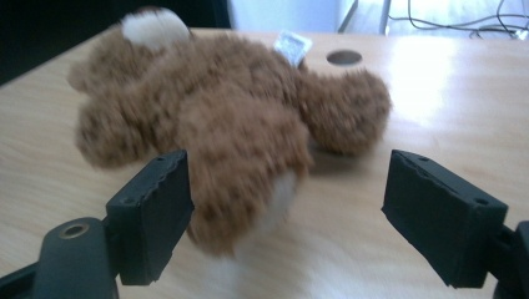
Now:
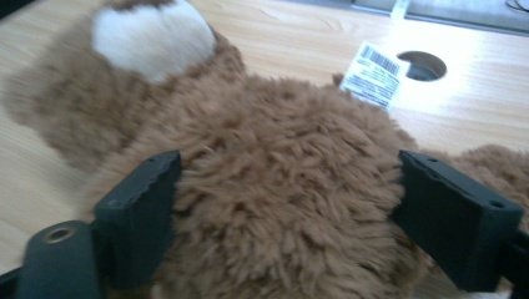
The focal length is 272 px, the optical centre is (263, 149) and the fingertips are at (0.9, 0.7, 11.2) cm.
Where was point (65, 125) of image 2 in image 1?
[106, 75]
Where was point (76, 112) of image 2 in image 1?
[113, 67]
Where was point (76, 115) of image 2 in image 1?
[113, 69]
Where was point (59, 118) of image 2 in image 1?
[103, 72]
